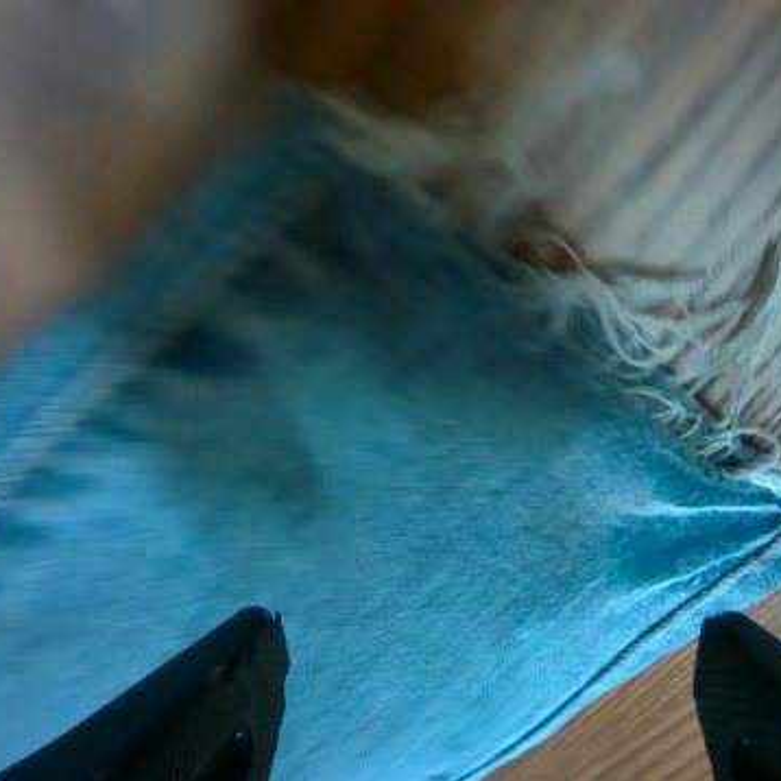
**Left or right: where is the cyan cloth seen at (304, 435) relative to the jaws?**
left

